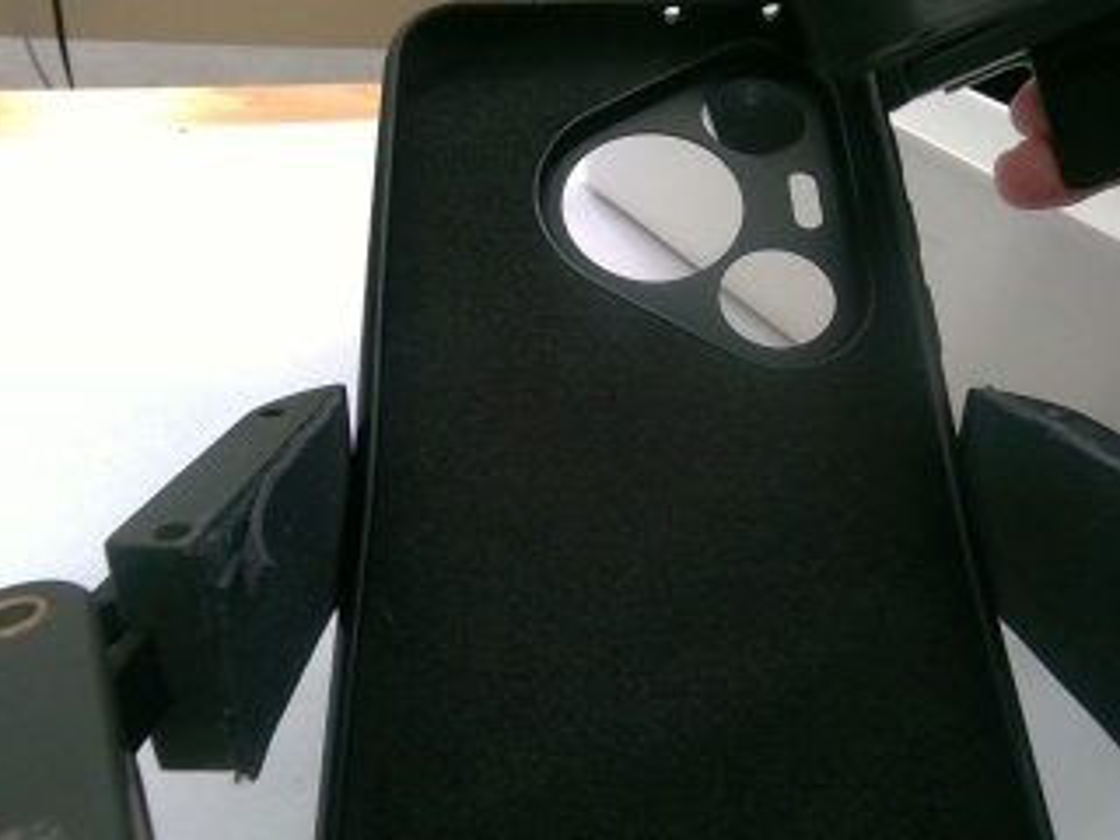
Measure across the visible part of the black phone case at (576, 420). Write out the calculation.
Actual span ≈ 7.0 cm
Opposite edges: (361, 419), (945, 423)
Apparent span = √((945 - 361)² + (423 - 419)²) = 584 px
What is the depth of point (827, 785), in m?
0.07
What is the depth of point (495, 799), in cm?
7.5
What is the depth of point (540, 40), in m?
0.12
